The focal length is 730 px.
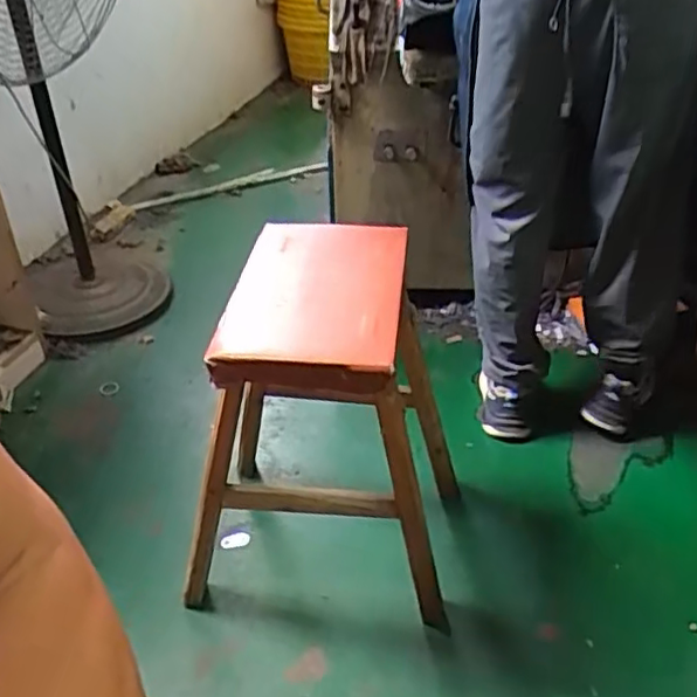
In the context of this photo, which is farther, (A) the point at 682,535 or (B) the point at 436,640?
(A) the point at 682,535

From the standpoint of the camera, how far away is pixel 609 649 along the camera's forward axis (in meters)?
1.11

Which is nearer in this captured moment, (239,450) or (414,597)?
(414,597)

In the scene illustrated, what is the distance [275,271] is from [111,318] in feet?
3.37

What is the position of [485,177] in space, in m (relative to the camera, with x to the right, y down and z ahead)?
(0.246, -0.306, 1.301)

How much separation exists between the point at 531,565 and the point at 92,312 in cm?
125.0

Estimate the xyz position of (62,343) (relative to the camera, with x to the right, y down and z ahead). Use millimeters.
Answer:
(-706, -13, 1799)

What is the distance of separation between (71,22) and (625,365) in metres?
1.45

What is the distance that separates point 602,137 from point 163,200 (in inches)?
73.24

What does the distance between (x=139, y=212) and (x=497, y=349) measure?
5.262 ft

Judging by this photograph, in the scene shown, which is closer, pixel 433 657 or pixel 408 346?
pixel 433 657

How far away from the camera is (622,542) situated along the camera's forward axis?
127.5cm

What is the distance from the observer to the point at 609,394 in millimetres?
1441

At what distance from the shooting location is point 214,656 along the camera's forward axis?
3.606 feet

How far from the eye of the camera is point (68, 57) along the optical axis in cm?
171.5

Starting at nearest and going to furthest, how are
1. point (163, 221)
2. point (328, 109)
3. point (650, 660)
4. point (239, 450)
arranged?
point (650, 660) → point (239, 450) → point (328, 109) → point (163, 221)

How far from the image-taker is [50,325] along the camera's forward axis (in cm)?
184.2

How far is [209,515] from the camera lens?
42.65 inches

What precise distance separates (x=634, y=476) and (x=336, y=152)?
40.38 inches

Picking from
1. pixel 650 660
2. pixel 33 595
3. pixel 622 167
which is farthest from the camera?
pixel 622 167

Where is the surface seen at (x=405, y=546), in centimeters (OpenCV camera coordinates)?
(8.7, 30.5, 112.1)

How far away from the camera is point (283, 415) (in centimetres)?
155.1

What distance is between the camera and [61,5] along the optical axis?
1.67 meters
